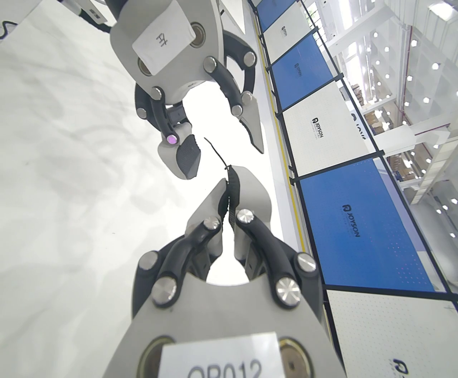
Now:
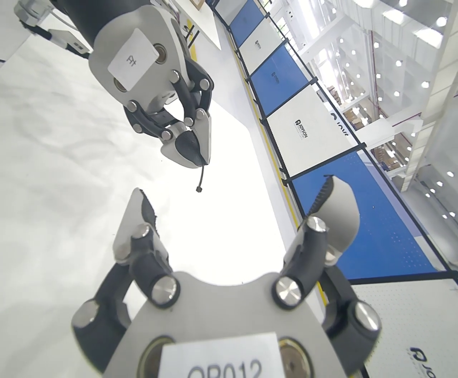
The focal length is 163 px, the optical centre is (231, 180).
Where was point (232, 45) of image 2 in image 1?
[257, 29]
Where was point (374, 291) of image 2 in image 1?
[366, 300]
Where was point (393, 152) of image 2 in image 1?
[410, 162]
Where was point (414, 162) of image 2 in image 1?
[431, 176]
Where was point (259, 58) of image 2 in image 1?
[284, 46]
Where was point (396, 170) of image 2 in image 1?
[410, 181]
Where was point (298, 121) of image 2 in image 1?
[316, 119]
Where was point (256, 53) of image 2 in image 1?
[281, 40]
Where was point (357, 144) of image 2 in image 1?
[374, 150]
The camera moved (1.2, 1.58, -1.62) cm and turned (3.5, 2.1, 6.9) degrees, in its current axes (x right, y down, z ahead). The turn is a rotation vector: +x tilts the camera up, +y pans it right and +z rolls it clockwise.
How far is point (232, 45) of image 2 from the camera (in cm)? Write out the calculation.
In image 1: (257, 29)
Lens distortion: small
Corrected for the turn = (257, 29) rotated by (-3.5, -2.1, -6.9) degrees = (233, 45)
Shift in x = 233 - 232 = 1 px, too small to triangulate
Depth ≈ 401.2 cm
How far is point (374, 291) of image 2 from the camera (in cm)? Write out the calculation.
In image 1: (366, 300)
Lens distortion: small
Corrected for the turn = (366, 300) rotated by (-3.5, -2.1, -6.9) degrees = (376, 295)
Shift in y = 295 - 291 = 4 px, too small to triangulate
Depth ≈ 161.8 cm
